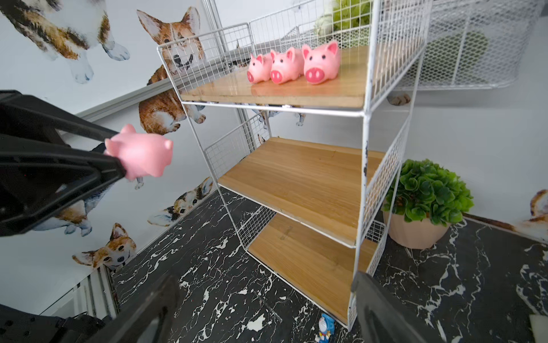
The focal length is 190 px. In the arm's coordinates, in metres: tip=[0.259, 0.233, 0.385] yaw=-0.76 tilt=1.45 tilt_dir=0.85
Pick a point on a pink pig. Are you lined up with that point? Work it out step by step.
Pink pig: at (322, 59)
Going straight down, the gripper lands: below the image
Error right in the image: about 0.066 m
Error up in the image: about 0.145 m
Image right, in the arm's axes = (cos(yaw), sin(yaw)) = (cos(-0.76), sin(-0.76)) = (0.725, -0.689)
Image up, in the arm's axes = (-sin(yaw), cos(yaw)) = (0.689, 0.725)
Move = error right * image right + error up * image up = 0.066 * (0.725, -0.689) + 0.145 * (0.689, 0.725) = (0.148, 0.060) m
New position = tip + move = (0.259, 0.233) + (0.148, 0.060) = (0.407, 0.293) m
Length of the move = sqrt(0.148^2 + 0.060^2) = 0.160 m
Lined up (within 0.02 m)? 0.160 >= 0.02, so no
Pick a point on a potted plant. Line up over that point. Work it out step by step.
Potted plant: at (432, 200)
Going straight down, the gripper lands: below the image
Error right in the image: about 0.254 m
Error up in the image: about 0.212 m
Image right, in the arm's axes = (cos(yaw), sin(yaw)) = (cos(-0.76), sin(-0.76)) = (0.725, -0.689)
Image up, in the arm's axes = (-sin(yaw), cos(yaw)) = (0.689, 0.725)
Move = error right * image right + error up * image up = 0.254 * (0.725, -0.689) + 0.212 * (0.689, 0.725) = (0.330, -0.021) m
New position = tip + move = (0.259, 0.233) + (0.330, -0.021) = (0.589, 0.212) m
Length of the move = sqrt(0.330^2 + (-0.021)^2) = 0.331 m
Already lined up (within 0.02 m)? 0.331 >= 0.02, so no
